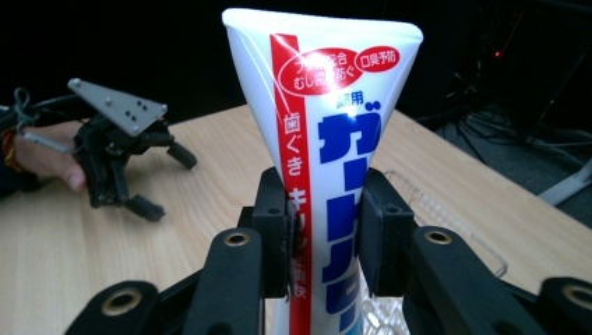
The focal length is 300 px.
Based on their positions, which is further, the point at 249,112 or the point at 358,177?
the point at 249,112

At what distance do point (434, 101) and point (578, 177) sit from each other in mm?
708

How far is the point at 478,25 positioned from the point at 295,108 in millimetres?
1702

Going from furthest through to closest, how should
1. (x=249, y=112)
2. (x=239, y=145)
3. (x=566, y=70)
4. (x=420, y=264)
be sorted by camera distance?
(x=566, y=70) > (x=249, y=112) > (x=239, y=145) > (x=420, y=264)

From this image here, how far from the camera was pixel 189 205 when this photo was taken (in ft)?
1.243

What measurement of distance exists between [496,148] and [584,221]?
0.477 metres

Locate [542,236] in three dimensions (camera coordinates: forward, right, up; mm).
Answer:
(362, 297, -83)

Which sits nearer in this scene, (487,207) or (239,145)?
(487,207)

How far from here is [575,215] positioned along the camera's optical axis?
1.240 m

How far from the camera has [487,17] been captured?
1411mm

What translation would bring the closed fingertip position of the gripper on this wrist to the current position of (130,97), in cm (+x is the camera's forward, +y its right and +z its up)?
(20.2, -18.1, 8.0)

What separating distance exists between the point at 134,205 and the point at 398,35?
33.3 cm

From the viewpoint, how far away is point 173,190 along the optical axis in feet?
1.301

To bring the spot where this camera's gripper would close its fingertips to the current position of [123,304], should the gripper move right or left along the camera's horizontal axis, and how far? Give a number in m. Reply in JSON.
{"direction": "left", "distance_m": 0.040}

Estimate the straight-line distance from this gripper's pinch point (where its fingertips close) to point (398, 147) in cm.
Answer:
39.9

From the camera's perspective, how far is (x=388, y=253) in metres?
0.076

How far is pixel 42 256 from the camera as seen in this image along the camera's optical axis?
12.59 inches

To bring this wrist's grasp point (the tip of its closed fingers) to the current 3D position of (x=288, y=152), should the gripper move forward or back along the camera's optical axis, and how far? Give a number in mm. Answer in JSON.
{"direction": "back", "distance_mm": 31}

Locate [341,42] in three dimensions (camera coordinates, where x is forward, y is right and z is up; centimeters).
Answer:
(7.4, 1.1, 3.1)

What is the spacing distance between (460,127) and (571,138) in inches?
22.23

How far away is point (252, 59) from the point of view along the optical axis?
0.076 meters

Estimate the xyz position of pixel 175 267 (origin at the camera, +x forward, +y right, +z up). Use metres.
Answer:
(0.316, -0.126, -0.105)

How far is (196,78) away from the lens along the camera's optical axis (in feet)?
2.068

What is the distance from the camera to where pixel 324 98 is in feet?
0.253

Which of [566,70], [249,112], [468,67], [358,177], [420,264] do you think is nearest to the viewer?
[420,264]

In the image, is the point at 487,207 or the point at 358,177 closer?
the point at 358,177
